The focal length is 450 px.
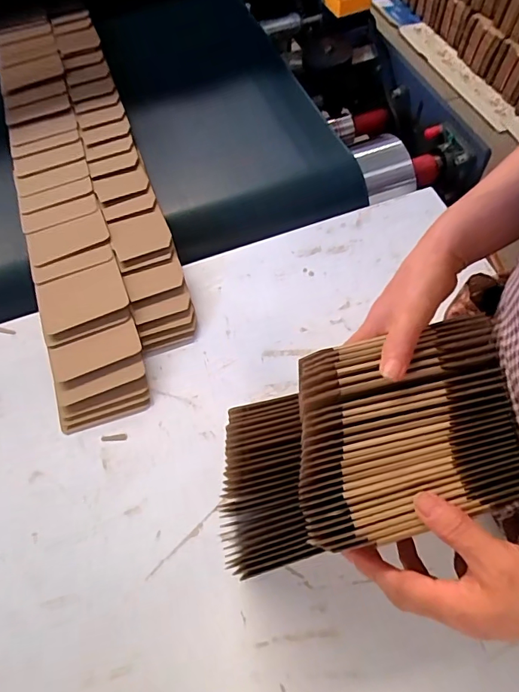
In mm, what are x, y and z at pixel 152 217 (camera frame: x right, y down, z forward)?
(-162, -196, 691)

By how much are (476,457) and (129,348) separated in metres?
0.425

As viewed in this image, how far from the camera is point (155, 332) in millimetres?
616

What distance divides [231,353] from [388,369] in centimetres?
29.7

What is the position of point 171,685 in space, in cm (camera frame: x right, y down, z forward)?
(-8.7, 33.6, 44.8)

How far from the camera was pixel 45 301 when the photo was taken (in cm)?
61.9

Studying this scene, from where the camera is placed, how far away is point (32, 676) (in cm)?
45.2

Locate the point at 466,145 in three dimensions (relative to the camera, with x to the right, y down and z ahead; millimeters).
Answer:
(372, -361, 815)

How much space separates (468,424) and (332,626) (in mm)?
269

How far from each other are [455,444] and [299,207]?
518mm

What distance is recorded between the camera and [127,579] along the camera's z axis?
19.44 inches

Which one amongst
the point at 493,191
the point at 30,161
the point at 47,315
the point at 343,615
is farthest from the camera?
the point at 30,161

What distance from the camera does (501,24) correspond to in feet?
6.744

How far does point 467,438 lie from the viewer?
13.42 inches

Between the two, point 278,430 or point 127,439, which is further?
point 127,439

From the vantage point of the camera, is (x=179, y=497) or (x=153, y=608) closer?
(x=153, y=608)

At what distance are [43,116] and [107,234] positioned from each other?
12.23 inches

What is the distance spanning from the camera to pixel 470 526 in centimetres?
29.3

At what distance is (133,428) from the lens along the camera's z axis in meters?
0.574

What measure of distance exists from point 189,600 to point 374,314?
357 millimetres

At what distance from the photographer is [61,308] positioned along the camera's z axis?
0.613 metres

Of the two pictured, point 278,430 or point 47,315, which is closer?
point 278,430

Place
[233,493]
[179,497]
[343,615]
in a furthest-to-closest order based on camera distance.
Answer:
[179,497], [343,615], [233,493]
